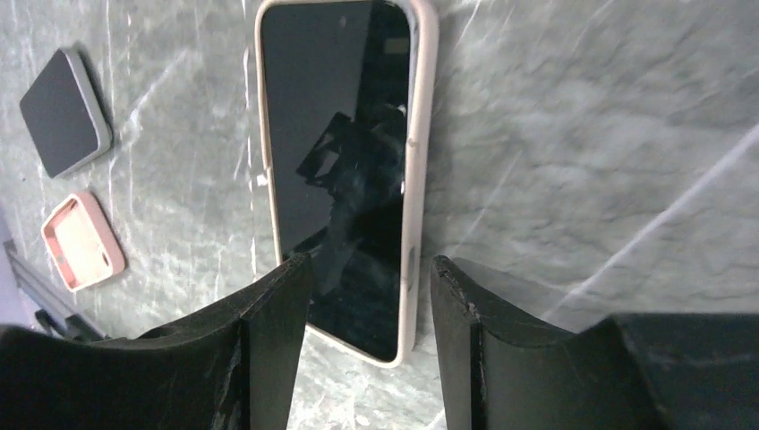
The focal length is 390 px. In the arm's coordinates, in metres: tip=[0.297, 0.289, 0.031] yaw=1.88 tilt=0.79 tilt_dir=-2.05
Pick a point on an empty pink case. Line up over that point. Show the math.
Empty pink case: at (81, 252)
Going straight down, the gripper lands at: (381, 256)
Error right in the picture ≈ -0.362 m
Error up in the picture ≈ -0.095 m
Picture right, in the arm's axes = (cos(yaw), sin(yaw)) = (cos(1.88), sin(1.88)) = (-0.304, 0.953)
Picture up, in the arm's axes = (-sin(yaw), cos(yaw)) = (-0.953, -0.304)
Move = error right * picture right + error up * picture up = -0.362 * (-0.304, 0.953) + (-0.095) * (-0.953, -0.304) = (0.201, -0.316) m
Goal = tip + move = (0.297, 0.289) + (0.201, -0.316) = (0.498, -0.027) m
Distance to move = sqrt(0.201^2 + (-0.316)^2) = 0.375 m
Lined up before moving (within 0.02 m)? 0.375 >= 0.02, so no
